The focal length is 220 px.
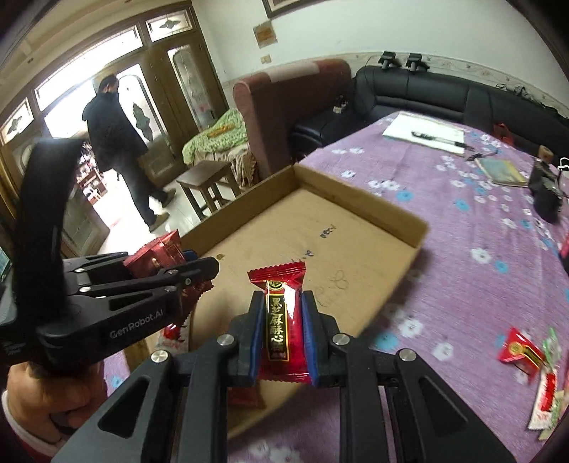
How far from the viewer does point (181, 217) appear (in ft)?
6.096

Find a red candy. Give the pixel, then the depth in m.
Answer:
(285, 321), 0.101 m

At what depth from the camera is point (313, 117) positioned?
1241 mm

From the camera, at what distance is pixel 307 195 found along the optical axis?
29.8cm

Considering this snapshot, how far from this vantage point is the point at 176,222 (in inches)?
71.69

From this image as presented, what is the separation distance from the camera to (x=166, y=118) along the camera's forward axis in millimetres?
2252

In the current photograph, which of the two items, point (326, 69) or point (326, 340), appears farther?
point (326, 69)

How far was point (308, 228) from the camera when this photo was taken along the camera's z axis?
25.3 centimetres

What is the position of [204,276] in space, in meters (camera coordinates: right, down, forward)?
(-0.061, 0.028, 0.161)

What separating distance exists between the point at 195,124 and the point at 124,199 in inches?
64.15

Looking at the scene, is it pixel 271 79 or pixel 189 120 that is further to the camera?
pixel 189 120

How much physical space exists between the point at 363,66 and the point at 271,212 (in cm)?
172.6

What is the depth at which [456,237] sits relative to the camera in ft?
0.634

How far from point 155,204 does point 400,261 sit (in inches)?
105.38

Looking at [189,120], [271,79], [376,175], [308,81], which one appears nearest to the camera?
[376,175]

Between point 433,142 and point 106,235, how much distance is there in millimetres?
3145

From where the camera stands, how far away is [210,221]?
258 mm

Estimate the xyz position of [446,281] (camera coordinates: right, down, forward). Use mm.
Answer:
(159, 41, 166)

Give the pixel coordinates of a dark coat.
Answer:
(117,142)
